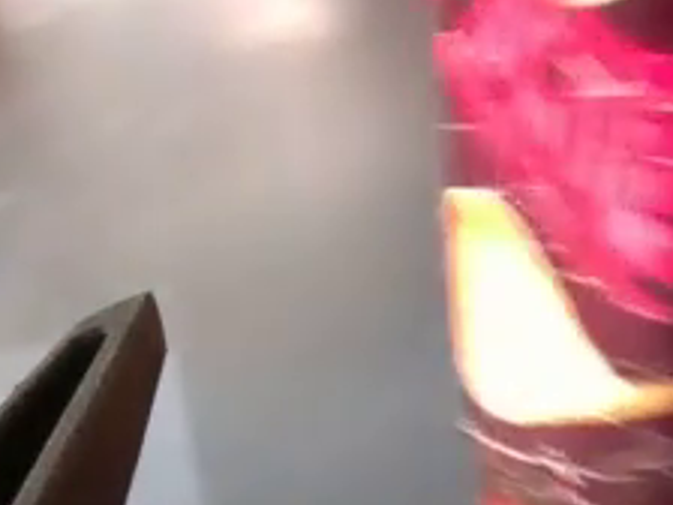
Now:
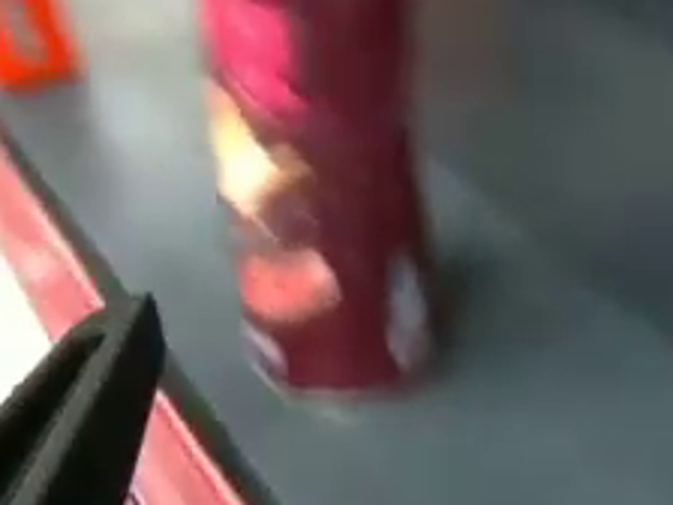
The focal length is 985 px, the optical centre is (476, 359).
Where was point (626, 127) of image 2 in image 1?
hidden
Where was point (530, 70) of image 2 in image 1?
hidden
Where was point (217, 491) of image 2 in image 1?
out of view
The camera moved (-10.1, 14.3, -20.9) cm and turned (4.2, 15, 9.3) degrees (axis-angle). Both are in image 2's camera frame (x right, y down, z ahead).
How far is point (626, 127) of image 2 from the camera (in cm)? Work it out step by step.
In image 1: hidden, so can't triangulate
Depth by eye ≈ 45.7 cm
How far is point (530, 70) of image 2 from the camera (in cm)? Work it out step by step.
In image 1: hidden, so can't triangulate
Depth by eye ≈ 50.0 cm
